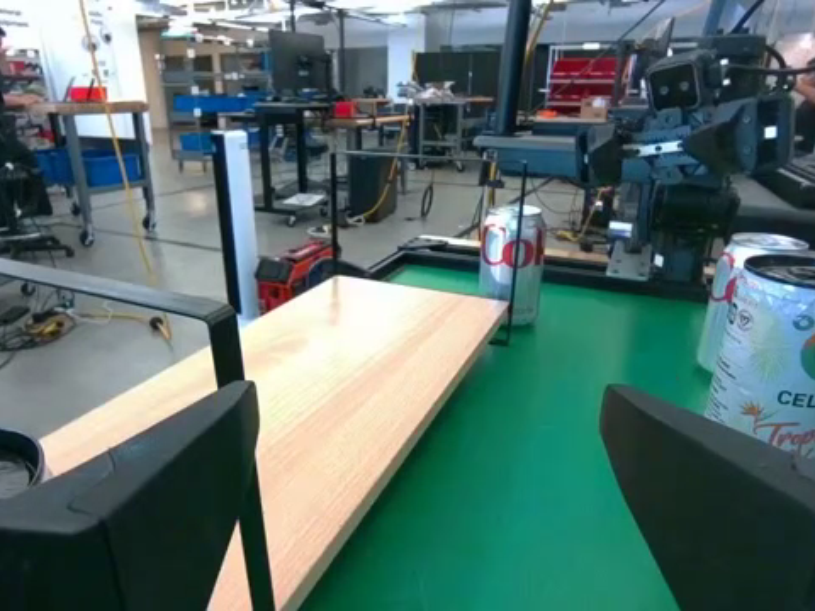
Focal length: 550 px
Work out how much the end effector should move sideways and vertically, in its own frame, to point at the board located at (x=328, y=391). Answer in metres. 0.048 meters to the left, 0.128 meters down
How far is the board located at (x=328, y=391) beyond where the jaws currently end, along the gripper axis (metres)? approx. 0.244 meters
